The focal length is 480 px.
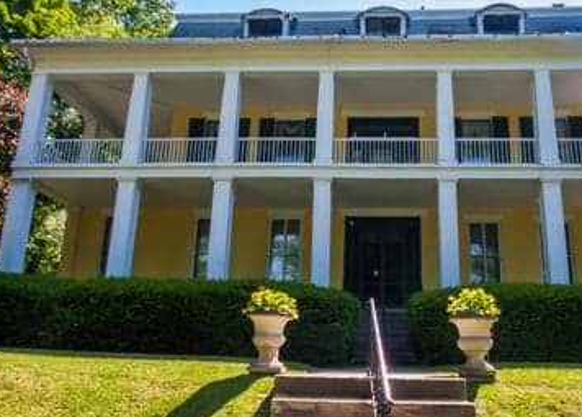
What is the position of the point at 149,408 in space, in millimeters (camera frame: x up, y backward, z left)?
(-2353, -5894, 1622)

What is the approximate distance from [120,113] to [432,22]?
10.3 m

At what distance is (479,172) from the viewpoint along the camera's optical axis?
36.2 ft

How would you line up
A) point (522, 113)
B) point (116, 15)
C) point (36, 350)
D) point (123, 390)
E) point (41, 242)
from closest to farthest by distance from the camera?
1. point (123, 390)
2. point (36, 350)
3. point (522, 113)
4. point (41, 242)
5. point (116, 15)

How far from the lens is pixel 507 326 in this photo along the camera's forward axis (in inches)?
327

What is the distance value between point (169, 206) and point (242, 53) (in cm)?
506

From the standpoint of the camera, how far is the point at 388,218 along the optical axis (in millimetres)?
13539

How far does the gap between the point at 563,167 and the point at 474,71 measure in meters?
3.26

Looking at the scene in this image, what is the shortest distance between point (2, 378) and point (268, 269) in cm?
771

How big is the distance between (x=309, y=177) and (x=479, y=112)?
592cm

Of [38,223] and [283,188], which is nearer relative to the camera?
[283,188]

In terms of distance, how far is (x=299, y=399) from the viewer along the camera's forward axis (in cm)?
526

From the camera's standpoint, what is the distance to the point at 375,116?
1420cm

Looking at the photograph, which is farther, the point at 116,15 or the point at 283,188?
the point at 116,15

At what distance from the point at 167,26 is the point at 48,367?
23.6m

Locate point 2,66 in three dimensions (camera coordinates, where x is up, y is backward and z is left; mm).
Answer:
(5246, -19562, 10456)

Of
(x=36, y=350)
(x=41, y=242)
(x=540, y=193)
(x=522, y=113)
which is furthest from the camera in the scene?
(x=41, y=242)

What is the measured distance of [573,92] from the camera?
40.9 ft

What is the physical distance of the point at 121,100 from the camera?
15073 millimetres

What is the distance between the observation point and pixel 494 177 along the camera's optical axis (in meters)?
11.0

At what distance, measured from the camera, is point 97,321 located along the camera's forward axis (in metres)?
9.60

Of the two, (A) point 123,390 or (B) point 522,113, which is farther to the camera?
(B) point 522,113

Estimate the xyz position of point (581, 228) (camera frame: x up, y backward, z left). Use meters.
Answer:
(-0.56, -12.67, -8.39)
